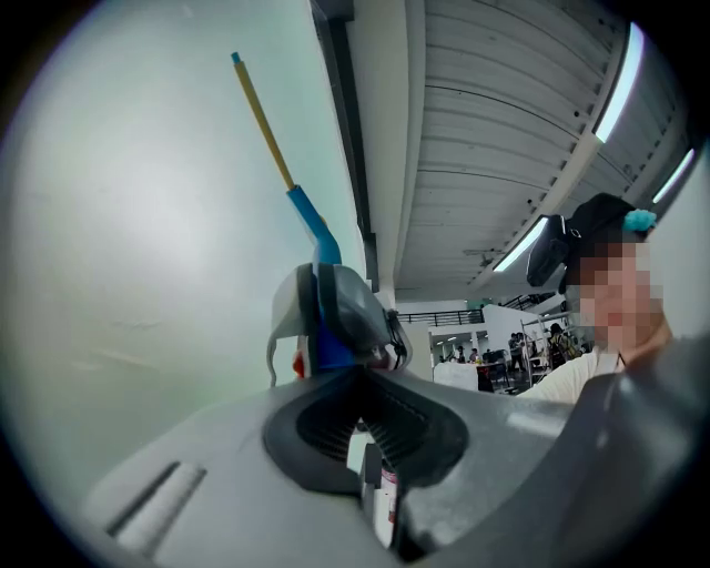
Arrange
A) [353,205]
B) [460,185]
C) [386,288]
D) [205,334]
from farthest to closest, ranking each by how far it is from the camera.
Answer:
[386,288] → [460,185] → [353,205] → [205,334]

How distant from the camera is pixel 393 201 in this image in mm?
1315

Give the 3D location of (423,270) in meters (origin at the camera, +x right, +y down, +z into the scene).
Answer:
(1.205, -0.284, 2.909)

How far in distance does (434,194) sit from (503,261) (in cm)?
145.2

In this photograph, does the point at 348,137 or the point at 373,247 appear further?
the point at 373,247

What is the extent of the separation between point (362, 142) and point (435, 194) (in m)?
1.000

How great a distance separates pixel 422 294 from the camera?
3610 millimetres

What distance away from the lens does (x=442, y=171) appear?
4.167 feet

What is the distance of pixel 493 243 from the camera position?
6.932 ft

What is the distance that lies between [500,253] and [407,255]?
1679 millimetres

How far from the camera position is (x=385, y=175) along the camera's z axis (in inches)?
43.50

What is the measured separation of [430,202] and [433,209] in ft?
0.336

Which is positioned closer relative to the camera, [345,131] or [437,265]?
[345,131]

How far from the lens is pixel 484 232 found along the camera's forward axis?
1926mm

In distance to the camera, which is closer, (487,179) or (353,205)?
(353,205)

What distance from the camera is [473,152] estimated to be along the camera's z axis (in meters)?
1.047

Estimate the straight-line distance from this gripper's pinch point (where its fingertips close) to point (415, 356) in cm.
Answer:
221.7

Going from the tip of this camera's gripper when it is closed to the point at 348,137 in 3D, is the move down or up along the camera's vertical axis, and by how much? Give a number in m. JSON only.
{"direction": "up", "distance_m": 0.947}

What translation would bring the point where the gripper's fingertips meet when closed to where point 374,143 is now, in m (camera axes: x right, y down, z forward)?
(0.105, -0.980, 0.779)

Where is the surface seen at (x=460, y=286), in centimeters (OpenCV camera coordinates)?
(238.0, 2.4, 346.5)

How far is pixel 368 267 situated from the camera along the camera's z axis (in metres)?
1.502

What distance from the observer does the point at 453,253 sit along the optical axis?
242.1cm

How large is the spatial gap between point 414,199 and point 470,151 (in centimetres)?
71.7

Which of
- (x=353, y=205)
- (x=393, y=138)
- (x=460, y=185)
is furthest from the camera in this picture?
(x=460, y=185)

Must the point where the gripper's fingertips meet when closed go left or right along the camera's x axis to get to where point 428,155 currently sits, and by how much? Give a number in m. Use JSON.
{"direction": "right", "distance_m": 0.608}

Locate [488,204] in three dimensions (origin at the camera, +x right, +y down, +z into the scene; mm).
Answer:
(1515, -935, 1514)

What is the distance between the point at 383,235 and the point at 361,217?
38.2 centimetres
